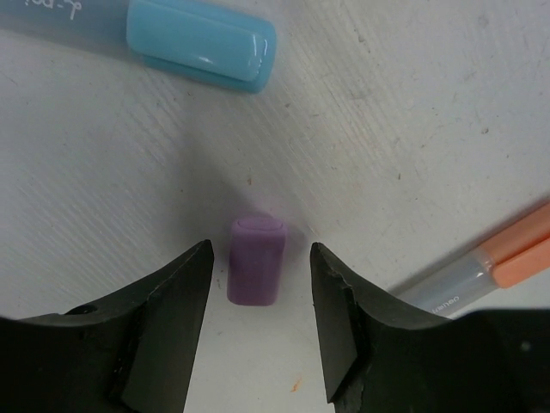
Give an estimate of the overall length of the small purple cap.
a. 4.1 cm
b. 8.3 cm
=> a
Can I get the width of the small purple cap?
a. 2.3 cm
b. 4.7 cm
c. 9.8 cm
=> a
which one is more distant the blue-capped highlighter at (204,42) or the orange-capped highlighter at (514,255)
a. the blue-capped highlighter
b. the orange-capped highlighter
=> b
At what distance from the camera does the small purple cap appear?
a. 13.8 cm
b. 22.0 cm
=> a
